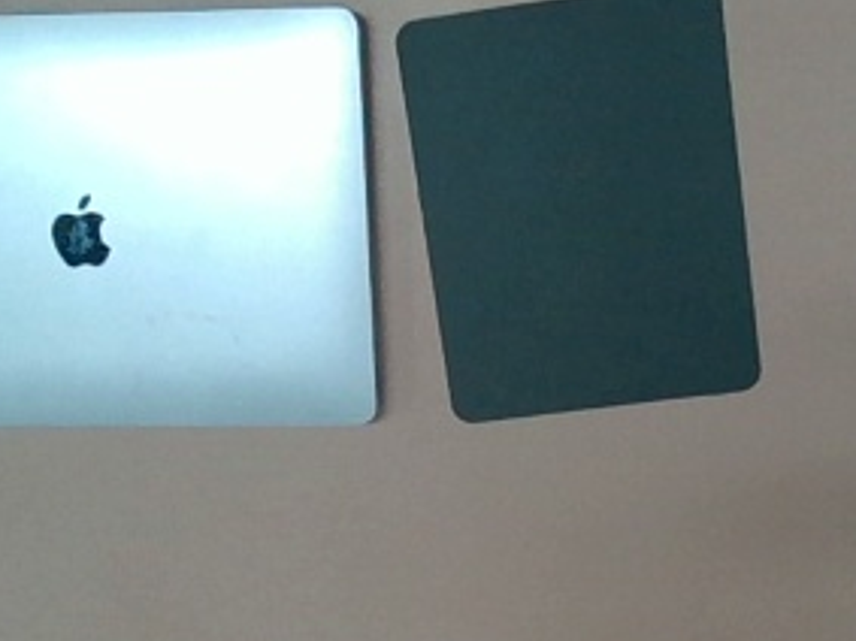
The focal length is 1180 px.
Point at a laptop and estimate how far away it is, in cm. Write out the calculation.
Position in the image: (74, 219)
Edges: (69, 16), (79, 424)
Apparent size = √((79 − 69)² + (424 − 16)²) = 408 px
True size ≈ 21.1 cm
Distance = focal length × true size ÷ apparent size = 1180 × 21.1 ÷ 408 = 61.0 cm
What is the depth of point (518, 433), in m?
0.623
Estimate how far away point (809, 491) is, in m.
0.624
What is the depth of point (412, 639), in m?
0.646
